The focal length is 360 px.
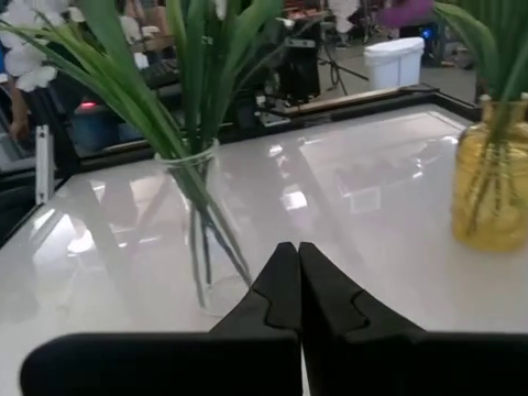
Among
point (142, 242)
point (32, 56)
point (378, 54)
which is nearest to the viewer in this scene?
point (32, 56)

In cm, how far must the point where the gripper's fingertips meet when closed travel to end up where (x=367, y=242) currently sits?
27.5

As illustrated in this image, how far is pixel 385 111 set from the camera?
71.4 cm

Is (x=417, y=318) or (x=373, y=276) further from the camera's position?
(x=373, y=276)

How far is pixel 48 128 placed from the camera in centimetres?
66.3

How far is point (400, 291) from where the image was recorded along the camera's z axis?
0.977ft

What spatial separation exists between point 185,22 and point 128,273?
280mm

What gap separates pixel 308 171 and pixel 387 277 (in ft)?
0.83

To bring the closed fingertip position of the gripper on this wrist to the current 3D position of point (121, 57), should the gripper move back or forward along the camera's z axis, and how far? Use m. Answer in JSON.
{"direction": "forward", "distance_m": 0.098}

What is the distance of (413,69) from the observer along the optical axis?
3307 mm

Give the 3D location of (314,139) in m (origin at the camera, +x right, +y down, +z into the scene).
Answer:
(0.093, -0.107, 0.648)

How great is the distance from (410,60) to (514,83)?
3.44 metres

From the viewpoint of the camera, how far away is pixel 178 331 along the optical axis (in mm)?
305

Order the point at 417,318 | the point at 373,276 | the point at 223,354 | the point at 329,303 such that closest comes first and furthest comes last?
the point at 223,354 → the point at 329,303 → the point at 417,318 → the point at 373,276

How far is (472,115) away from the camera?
59.0 centimetres

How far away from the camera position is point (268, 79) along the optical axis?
0.69m

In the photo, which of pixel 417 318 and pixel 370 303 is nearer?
pixel 370 303

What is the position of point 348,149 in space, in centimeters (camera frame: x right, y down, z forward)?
(13.9, -8.0, 58.3)

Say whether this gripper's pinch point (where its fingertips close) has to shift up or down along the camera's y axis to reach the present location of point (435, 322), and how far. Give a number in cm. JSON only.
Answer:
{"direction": "down", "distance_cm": 7.6}

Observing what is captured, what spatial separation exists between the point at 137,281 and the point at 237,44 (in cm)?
26.6

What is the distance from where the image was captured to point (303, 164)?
1.846ft

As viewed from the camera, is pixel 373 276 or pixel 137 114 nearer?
pixel 137 114

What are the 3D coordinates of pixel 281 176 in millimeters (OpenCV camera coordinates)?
(26, -33, 541)

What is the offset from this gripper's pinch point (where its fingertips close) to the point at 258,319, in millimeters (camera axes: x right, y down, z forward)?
(-11, 2, -48)

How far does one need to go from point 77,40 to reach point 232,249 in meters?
0.19

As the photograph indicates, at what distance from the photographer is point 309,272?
8.3 centimetres

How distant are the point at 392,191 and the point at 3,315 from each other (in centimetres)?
45.9
